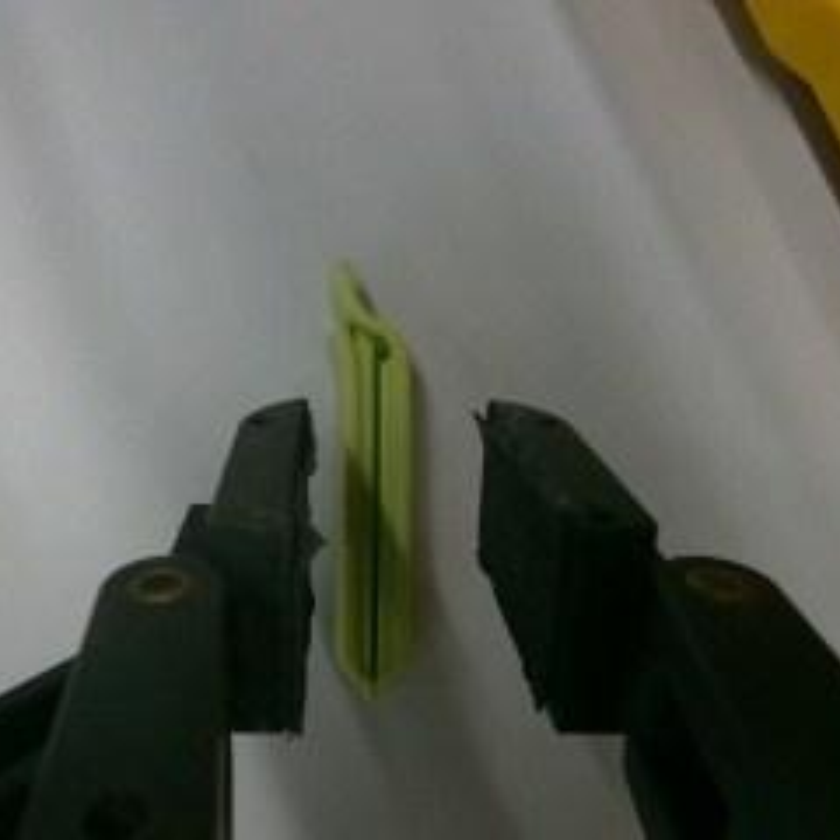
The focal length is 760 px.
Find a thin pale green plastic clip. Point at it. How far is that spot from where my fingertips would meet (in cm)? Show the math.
Where the fingertips would meet: at (395, 463), depth ≈ 11.2 cm
Thin pale green plastic clip: at (376, 593), depth ≈ 12.1 cm
Forward = object depth - fingertip depth = 12.1 - 11.2 = 0.9 cm
Right of the fingertips ≈ -0.2 cm
Down from the fingertips ≈ 2.1 cm
Distance = √(forward² + right² + down²) = √(0.9² + (-0.2)² + 2.1²) = 2.3 cm
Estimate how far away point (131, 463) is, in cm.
12.5
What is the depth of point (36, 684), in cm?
6.7
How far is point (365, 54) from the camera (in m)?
0.143
